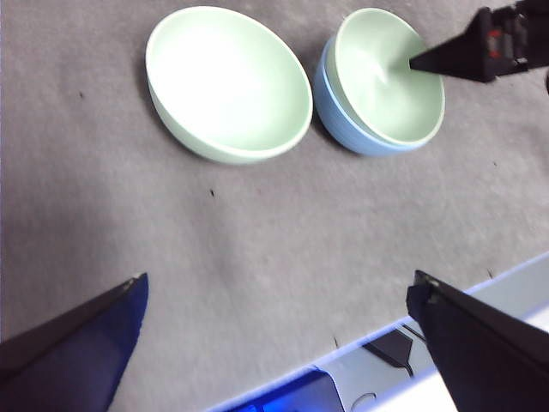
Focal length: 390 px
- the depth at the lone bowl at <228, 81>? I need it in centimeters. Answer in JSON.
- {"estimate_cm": 36.3}
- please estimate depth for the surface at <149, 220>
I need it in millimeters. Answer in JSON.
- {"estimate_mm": 295}
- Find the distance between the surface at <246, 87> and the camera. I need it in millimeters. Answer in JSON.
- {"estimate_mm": 366}
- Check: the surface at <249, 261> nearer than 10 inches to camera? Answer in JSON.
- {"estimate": false}
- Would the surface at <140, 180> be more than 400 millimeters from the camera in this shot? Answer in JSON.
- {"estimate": false}
